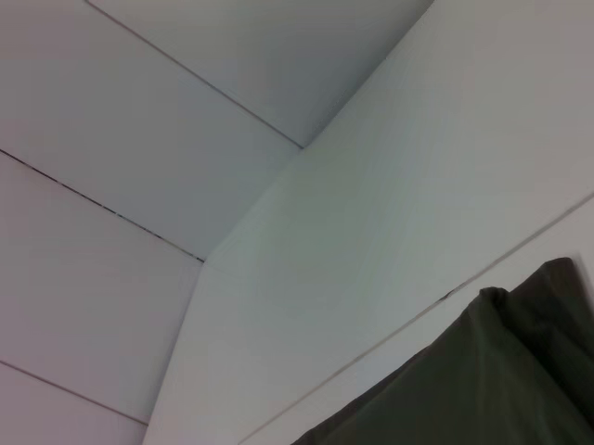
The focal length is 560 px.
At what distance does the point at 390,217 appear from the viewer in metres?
0.61

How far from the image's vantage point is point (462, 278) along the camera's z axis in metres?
0.45

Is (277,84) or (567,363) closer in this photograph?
(567,363)

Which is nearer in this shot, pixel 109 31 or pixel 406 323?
pixel 406 323

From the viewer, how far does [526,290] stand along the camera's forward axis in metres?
0.37

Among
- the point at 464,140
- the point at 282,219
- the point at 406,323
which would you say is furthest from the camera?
the point at 282,219

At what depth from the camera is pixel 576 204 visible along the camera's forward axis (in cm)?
38.8

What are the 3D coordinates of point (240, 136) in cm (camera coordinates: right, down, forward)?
(-11.2, -15.9, 101.5)

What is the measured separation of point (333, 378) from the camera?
536 mm

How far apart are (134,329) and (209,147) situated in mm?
373

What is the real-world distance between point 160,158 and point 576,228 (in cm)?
82.0

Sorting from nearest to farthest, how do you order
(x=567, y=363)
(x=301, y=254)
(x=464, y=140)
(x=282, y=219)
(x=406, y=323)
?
(x=567, y=363), (x=406, y=323), (x=464, y=140), (x=301, y=254), (x=282, y=219)

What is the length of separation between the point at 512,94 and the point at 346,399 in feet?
1.05

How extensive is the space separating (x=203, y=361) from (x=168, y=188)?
0.37 metres

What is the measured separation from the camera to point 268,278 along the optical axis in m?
0.84

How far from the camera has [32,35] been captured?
896mm

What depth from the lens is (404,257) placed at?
0.54 meters

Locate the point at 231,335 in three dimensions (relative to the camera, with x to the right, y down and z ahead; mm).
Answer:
(-108, 168, 850)

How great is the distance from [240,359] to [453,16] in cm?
54.2

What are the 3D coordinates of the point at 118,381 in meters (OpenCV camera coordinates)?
(-0.327, 0.279, 1.004)

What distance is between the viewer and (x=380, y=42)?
0.89 meters

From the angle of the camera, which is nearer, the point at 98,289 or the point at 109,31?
the point at 109,31
